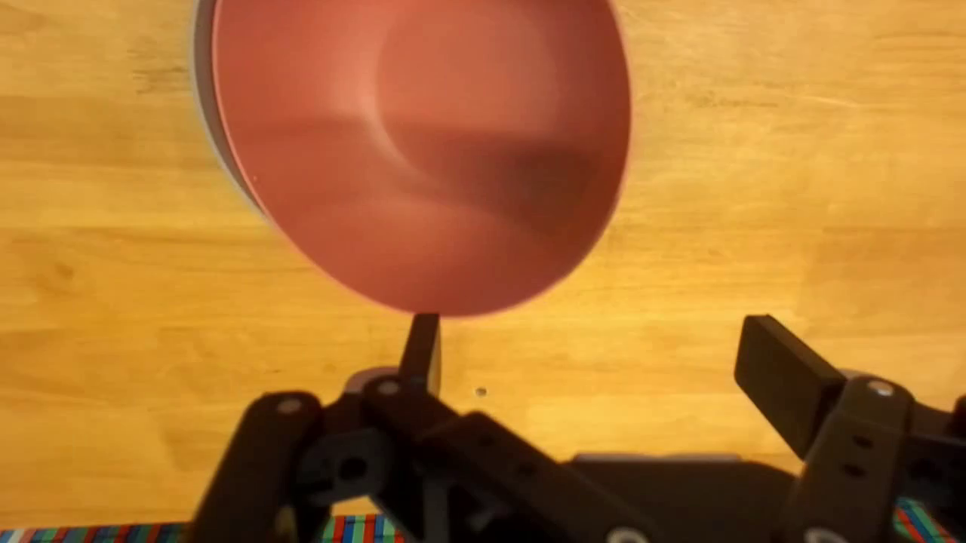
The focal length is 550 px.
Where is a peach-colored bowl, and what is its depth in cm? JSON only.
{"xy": [424, 119], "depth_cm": 29.6}
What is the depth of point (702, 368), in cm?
42.8
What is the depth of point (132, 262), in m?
0.344
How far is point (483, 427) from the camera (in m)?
0.094
